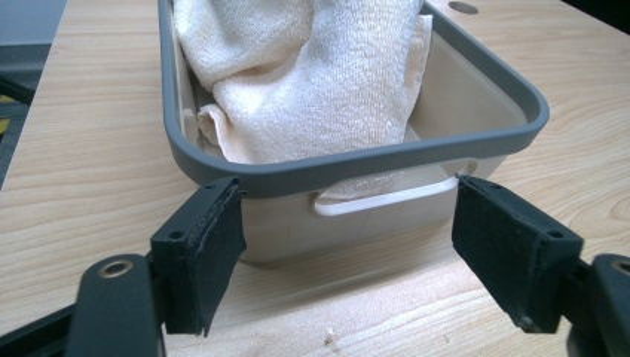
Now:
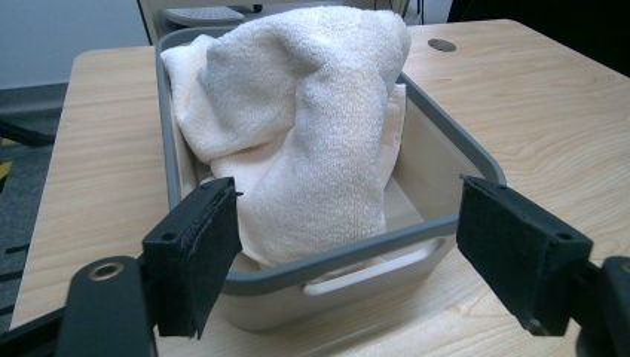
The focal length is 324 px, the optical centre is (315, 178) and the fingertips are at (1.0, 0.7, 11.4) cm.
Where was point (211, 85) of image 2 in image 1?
out of view
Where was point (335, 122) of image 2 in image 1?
[360, 17]
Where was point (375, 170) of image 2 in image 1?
[402, 79]
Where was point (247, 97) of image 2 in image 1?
[258, 1]
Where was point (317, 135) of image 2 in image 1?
[338, 33]
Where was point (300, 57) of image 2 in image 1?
out of view
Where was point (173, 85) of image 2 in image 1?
out of view
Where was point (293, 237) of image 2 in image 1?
[304, 152]
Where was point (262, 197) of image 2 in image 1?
[270, 110]
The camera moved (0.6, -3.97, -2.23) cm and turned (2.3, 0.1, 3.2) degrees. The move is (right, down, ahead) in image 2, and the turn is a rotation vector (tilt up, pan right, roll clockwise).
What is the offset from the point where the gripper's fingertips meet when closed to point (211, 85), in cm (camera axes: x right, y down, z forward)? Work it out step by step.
Match in image 1: out of view, so can't triangulate
Estimated depth ≈ 21.5 cm
Right of the camera = (x - centre x) · depth / focal length = (211 - 315) · 21.5 / 324 = -6.9 cm
Down from the camera = (y - centre y) · depth / focal length = (85 - 178) · 21.5 / 324 = -6.2 cm
Offset = (right, down, depth) - fingertips = (-6.9, -6.2, 21.5) - (1.0, 0.7, 11.4) = (-7.9, -6.9, 10.1) cm
Between the fingers? no
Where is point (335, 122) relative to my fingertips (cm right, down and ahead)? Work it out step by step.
Match in image 1: (360, 17)
Lens distortion: small
Corrected for the turn = (360, 17) rotated by (-2.3, -0.1, -3.2) degrees = (350, 31)
Disparity in y = 31 - 122 = -91 px
Pixels from centre = 31 - 178 = -147 px
Depth = (focal length · move down - pixels from centre · move ahead) / disparity = (324 · (-3.97) - (-147) · (-2.23)) / (-91) = (-1286.28 - 327.81) / (-91) = -1614.09 / (-91) = 17.7 cm
Right of the camera = (x - centre x) · depth / focal length = (335 - 315) · 17.7 / 324 = 1.1 cm
Down from the camera = (y - centre y) · depth / focal length = (122 - 178) · 17.7 / 324 = -3.1 cm
Offset = (right, down, depth) - fingertips = (1.1, -3.1, 17.7) - (1.0, 0.7, 11.4) = (0.1, -3.8, 6.3) cm
Between the fingers? no
